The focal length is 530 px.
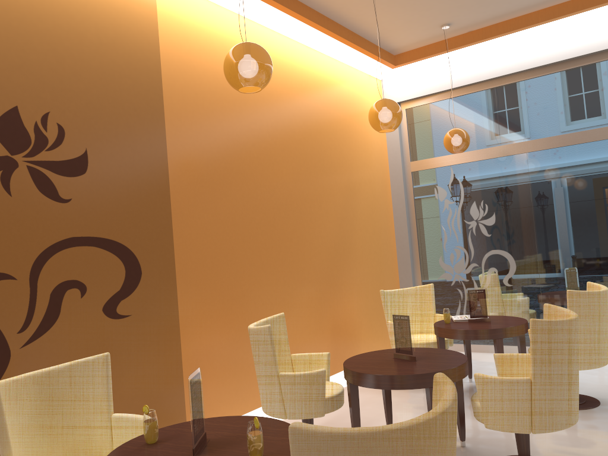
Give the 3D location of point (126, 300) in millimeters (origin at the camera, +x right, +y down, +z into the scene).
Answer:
(-1295, 525, 3835)

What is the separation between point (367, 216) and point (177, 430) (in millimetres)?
4667

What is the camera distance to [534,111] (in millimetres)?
6474

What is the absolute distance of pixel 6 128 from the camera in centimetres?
326

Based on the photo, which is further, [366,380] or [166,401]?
[166,401]

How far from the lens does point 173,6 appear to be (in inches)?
176

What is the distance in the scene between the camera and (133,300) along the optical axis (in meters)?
3.88

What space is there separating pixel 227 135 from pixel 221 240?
3.24ft

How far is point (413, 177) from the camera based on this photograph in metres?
7.42

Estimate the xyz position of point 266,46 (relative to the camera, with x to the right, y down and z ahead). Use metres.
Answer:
(-0.39, -1.89, 5.48)

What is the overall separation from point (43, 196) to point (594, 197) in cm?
573

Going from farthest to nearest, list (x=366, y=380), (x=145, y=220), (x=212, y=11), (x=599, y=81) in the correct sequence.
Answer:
(x=599, y=81), (x=212, y=11), (x=145, y=220), (x=366, y=380)

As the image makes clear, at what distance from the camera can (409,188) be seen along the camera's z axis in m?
7.44

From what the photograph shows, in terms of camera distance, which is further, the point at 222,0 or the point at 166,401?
the point at 222,0

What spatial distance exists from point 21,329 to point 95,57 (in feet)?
6.45

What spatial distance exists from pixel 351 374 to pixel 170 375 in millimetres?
1463

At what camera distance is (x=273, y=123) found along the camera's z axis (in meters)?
5.45

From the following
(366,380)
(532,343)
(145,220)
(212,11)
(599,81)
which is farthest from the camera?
(599,81)

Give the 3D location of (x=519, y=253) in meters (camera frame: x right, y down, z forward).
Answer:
(2.70, 0.32, 6.60)

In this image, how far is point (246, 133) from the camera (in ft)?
16.7

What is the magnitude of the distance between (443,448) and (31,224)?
112 inches

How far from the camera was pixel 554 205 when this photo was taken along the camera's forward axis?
6353 millimetres

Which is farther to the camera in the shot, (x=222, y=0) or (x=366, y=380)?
(x=222, y=0)
